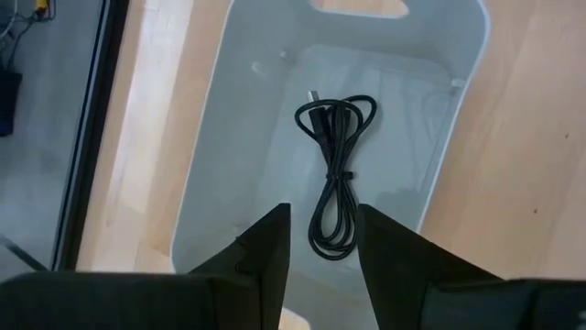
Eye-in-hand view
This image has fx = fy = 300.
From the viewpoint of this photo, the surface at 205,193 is 21 cm away.
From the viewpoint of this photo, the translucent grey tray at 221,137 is 20 cm away.
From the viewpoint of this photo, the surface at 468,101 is 20 cm away.
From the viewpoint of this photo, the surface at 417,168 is 21 cm away.
